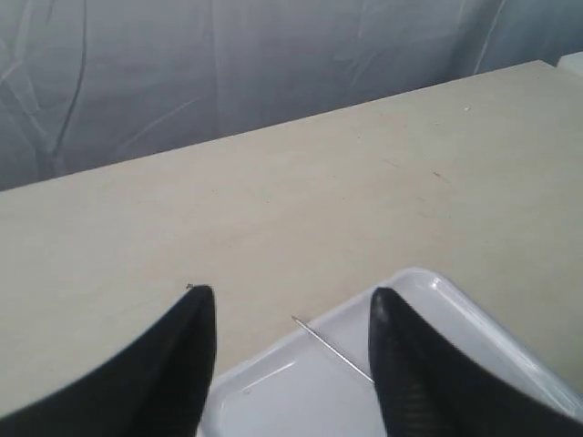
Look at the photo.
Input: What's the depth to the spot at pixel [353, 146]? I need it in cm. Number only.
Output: 62
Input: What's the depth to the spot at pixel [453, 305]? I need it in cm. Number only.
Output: 42
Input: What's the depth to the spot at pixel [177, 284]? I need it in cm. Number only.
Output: 41
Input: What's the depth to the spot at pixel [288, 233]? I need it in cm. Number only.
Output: 48
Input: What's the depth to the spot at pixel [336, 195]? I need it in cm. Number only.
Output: 53
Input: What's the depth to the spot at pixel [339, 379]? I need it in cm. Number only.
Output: 36
